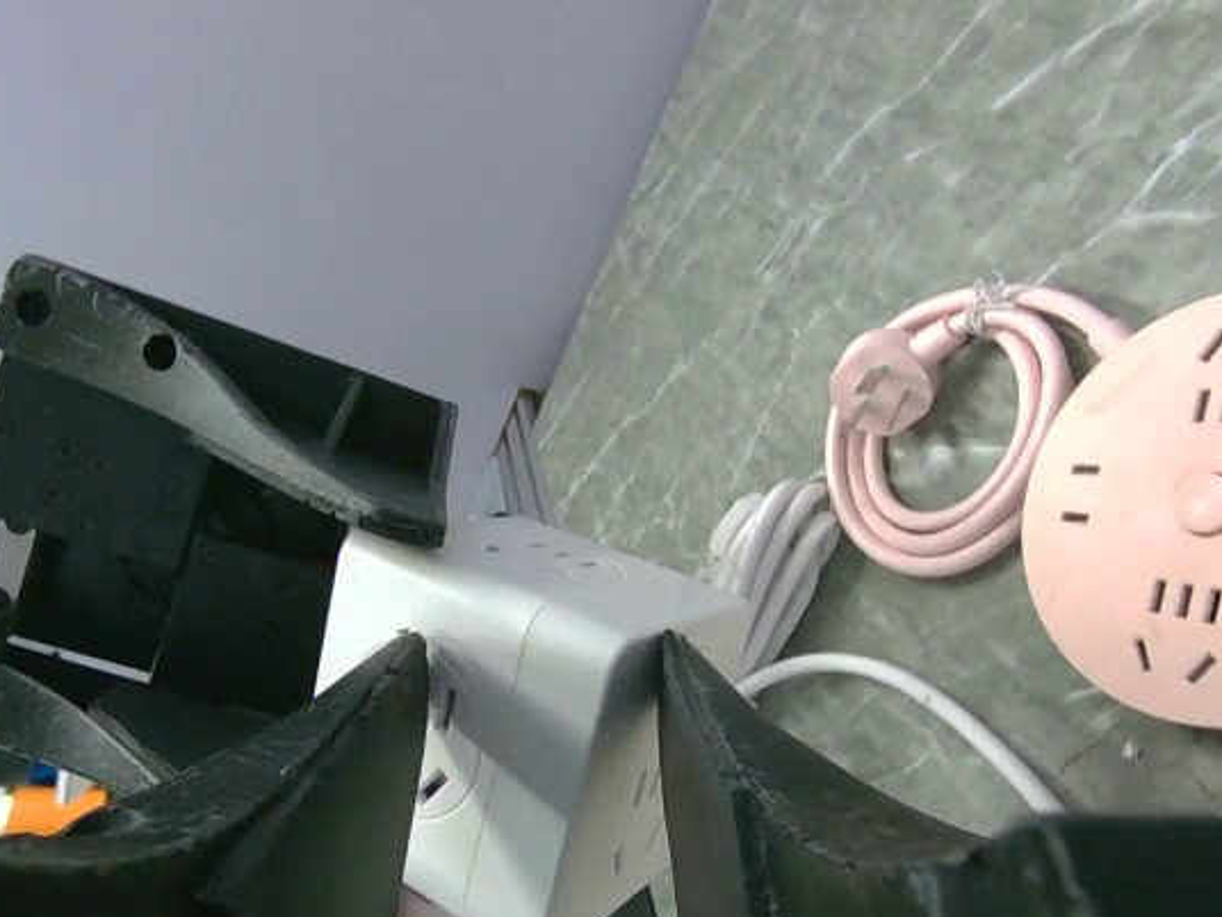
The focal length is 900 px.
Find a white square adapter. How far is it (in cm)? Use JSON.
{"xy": [541, 810], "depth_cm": 14.0}
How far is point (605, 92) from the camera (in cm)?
64.0
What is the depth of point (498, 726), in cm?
14.2
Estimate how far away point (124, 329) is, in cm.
18.5
